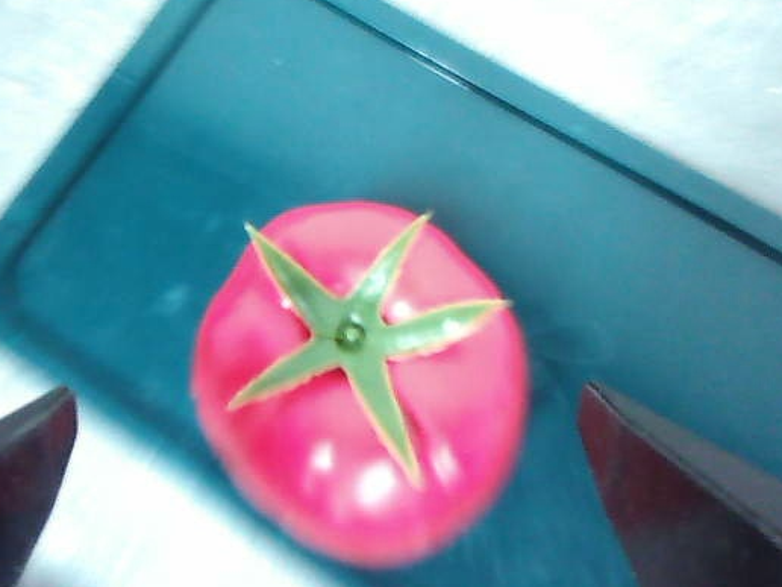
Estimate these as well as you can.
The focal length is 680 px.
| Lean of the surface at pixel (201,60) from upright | 89 degrees |
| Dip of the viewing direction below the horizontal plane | 81 degrees |
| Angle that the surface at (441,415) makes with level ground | 17 degrees |
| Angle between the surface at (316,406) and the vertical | 83 degrees |
